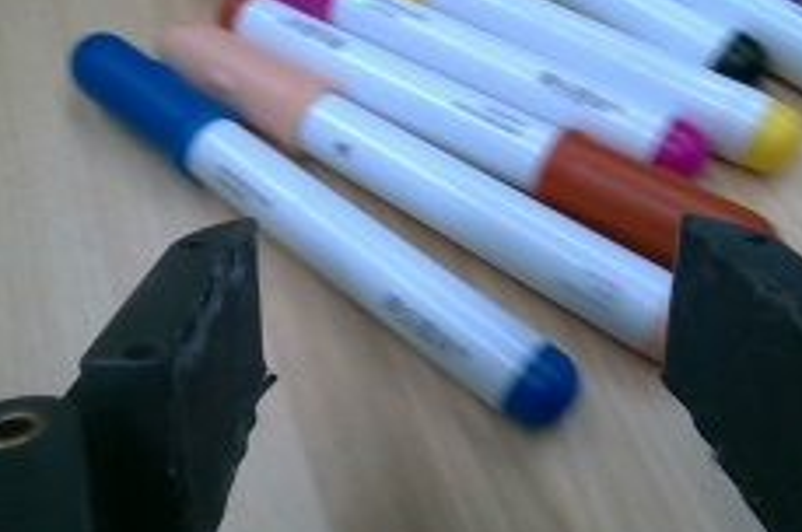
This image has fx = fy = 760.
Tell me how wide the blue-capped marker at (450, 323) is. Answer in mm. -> 13
